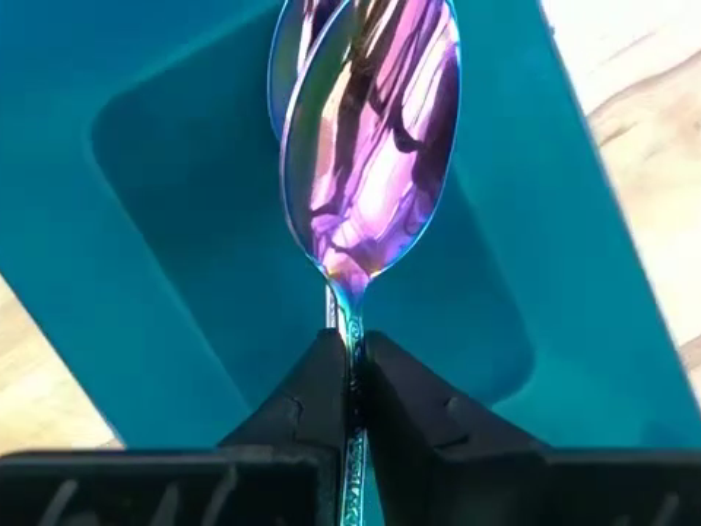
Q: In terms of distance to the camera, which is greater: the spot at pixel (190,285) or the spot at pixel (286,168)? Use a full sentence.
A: From the camera's viewpoint, the farther of the spot at pixel (190,285) and the spot at pixel (286,168) is the spot at pixel (190,285).
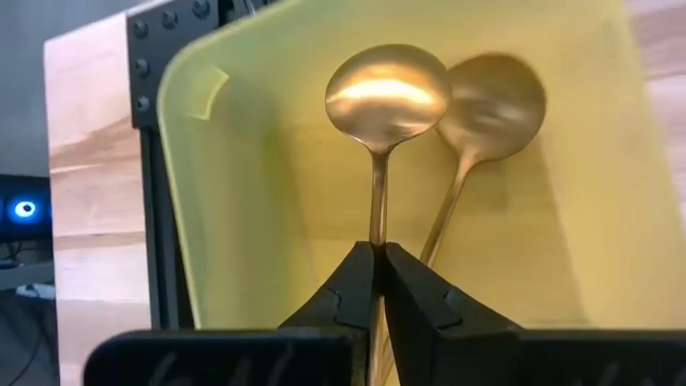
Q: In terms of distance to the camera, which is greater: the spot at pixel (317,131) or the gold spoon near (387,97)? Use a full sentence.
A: From the camera's viewpoint, the farther of the spot at pixel (317,131) and the gold spoon near (387,97) is the spot at pixel (317,131).
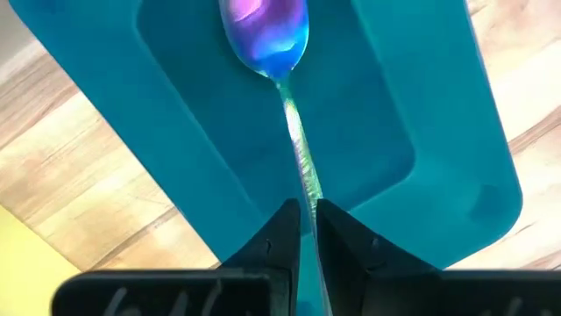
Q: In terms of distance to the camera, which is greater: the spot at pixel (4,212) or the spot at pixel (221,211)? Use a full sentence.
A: From the camera's viewpoint, the farther of the spot at pixel (4,212) and the spot at pixel (221,211) is the spot at pixel (4,212).
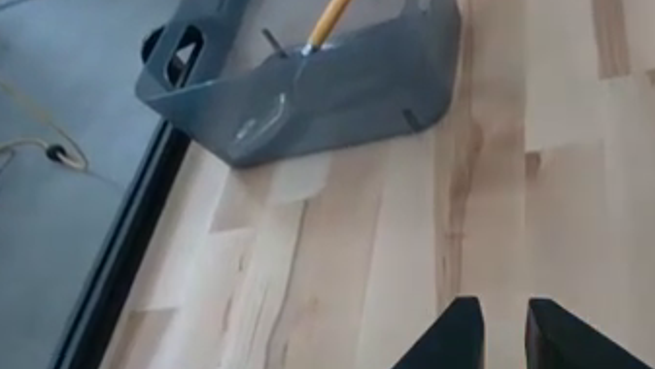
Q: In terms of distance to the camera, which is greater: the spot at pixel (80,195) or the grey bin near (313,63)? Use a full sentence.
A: From the camera's viewpoint, the farther of the spot at pixel (80,195) and the grey bin near (313,63) is the spot at pixel (80,195).
